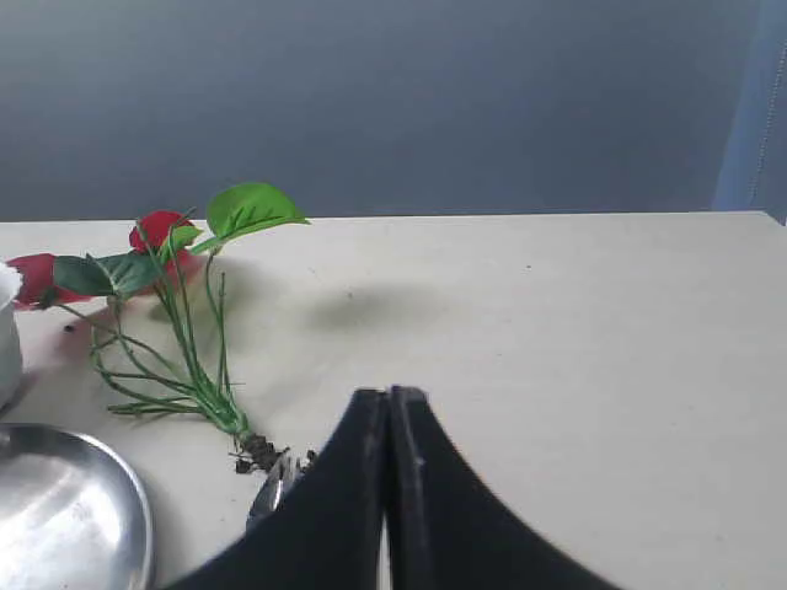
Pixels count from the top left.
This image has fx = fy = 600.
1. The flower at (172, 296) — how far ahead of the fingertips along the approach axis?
35.0 centimetres
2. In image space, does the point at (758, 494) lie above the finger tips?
no
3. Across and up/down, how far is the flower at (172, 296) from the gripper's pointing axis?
left: 17.1 centimetres, down: 11.9 centimetres
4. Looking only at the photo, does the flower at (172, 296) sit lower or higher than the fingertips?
higher
